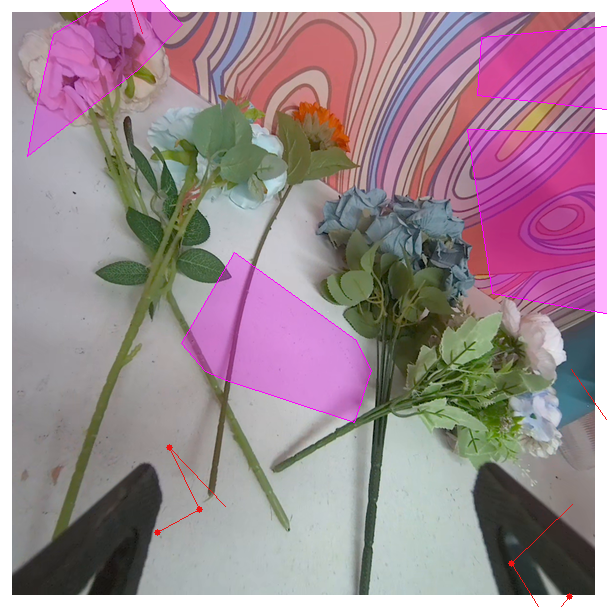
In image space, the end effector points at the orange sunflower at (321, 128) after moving up.
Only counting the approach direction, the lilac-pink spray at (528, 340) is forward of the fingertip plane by 0.178 metres.
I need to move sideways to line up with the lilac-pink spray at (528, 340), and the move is 0.190 metres to the right.
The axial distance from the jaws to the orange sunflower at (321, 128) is 0.442 metres.
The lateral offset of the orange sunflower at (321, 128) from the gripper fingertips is 0.013 metres to the right.
